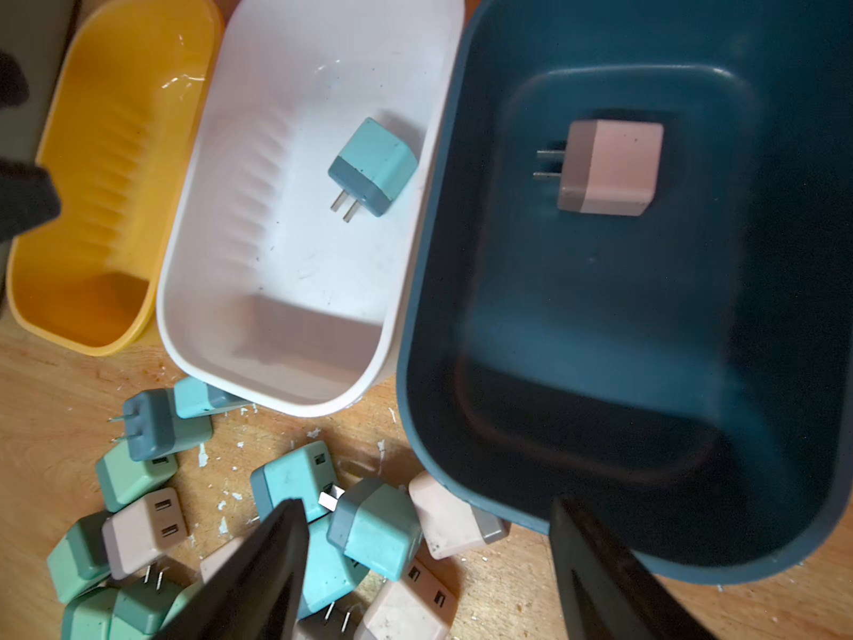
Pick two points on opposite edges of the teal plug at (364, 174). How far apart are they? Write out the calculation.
Actual size ≈ 4.6 cm
Endpoints: (338, 155), (396, 197)
Size in the image = √((396 − 338)² + (197 − 155)²) = 72 px
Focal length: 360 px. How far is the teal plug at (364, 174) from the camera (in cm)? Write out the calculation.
Depth = focal length × actual size / size in the image = 360 × 4.6 / 72 = 23.0 cm
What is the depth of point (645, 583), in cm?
6.6
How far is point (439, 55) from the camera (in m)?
0.256
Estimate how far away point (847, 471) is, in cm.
11.7
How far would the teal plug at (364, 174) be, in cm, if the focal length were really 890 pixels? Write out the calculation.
Depth = focal length × actual size / size in the image = 890 × 4.6 / 72 = 56.9 cm
